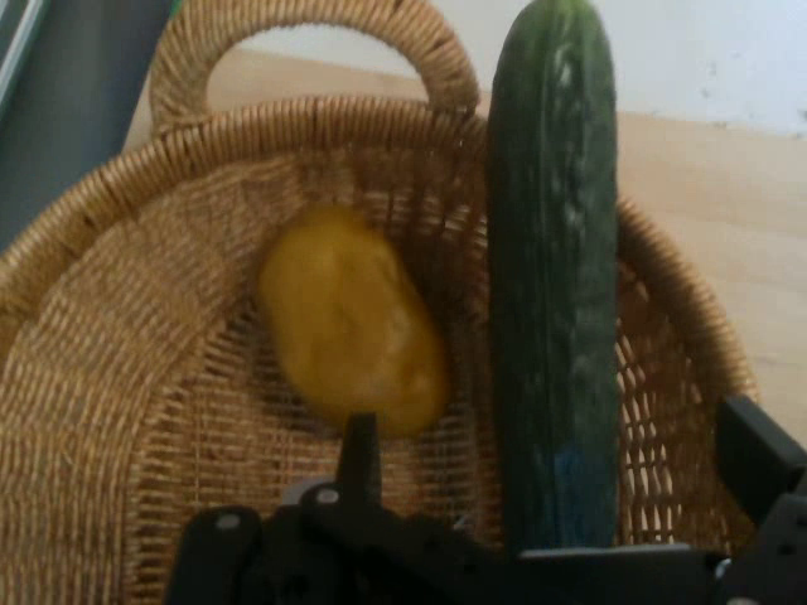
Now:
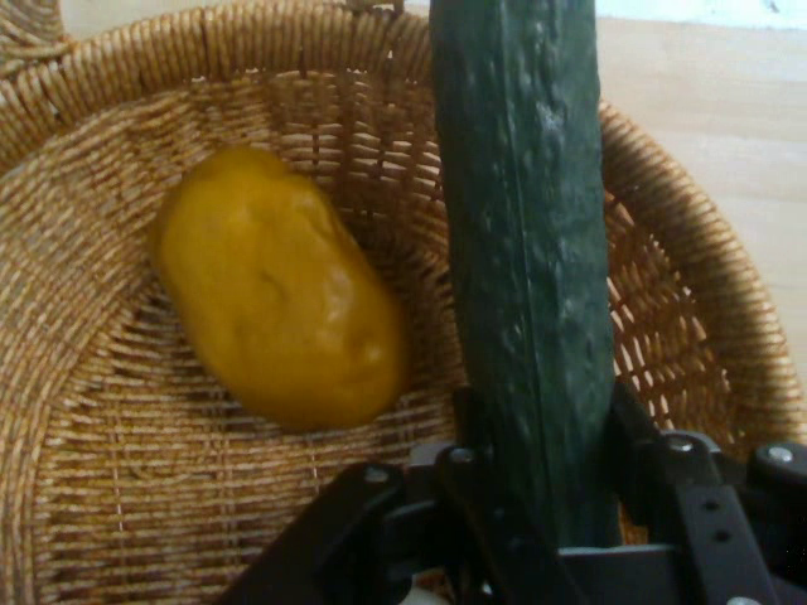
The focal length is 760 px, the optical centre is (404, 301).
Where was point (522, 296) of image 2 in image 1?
[540, 358]
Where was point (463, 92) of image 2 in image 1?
[512, 199]
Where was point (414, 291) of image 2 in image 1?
[458, 332]
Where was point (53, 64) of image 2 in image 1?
[195, 130]
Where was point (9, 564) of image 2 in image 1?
[103, 516]
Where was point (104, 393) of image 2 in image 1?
[195, 386]
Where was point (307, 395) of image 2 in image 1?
[362, 410]
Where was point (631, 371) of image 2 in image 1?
[638, 421]
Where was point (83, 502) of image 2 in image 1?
[169, 473]
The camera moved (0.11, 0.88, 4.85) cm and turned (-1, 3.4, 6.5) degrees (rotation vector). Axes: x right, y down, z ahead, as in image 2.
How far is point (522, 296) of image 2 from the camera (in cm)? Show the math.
In image 1: (540, 358)
Lens distortion: small
Without the rotation = (540, 358) rotated by (1, -3.4, -6.5) degrees = (499, 331)
Parallax in y = 331 - 296 = 35 px
Pixels from centre = 331 - 301 = 30 px
Depth = (focal length * move down - pixels from centre * move ahead) / parallax = (760 * 0.88 - 30 * 4.85) / 35 = (668.8 - 145.5) / 35 = 523.3 / 35 = 15.0 cm
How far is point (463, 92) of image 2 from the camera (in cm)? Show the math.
In image 1: (512, 199)
Lens distortion: small
Without the rotation = (512, 199) rotated by (1, -3.4, -6.5) degrees = (454, 177)
Parallax in y = 177 - 92 = 85 px
Pixels from centre = 177 - 301 = -124 px
Depth = (focal length * move down - pixels from centre * move ahead) / parallax = (760 * 0.88 - (-124) * 4.85) / 85 = (668.8 - (-601.4)) / 85 = 1270.2 / 85 = 14.9 cm
